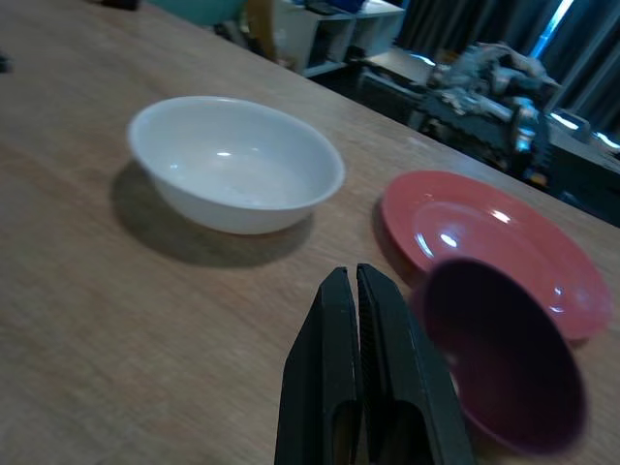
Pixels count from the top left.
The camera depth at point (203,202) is 22.9 cm.
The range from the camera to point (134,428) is 17.3 cm.
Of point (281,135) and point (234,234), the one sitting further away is point (281,135).
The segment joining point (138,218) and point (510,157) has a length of 127.3 cm.
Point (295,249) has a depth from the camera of 29.0 cm.
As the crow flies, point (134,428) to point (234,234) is 14.1 cm.
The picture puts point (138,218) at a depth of 27.1 cm.
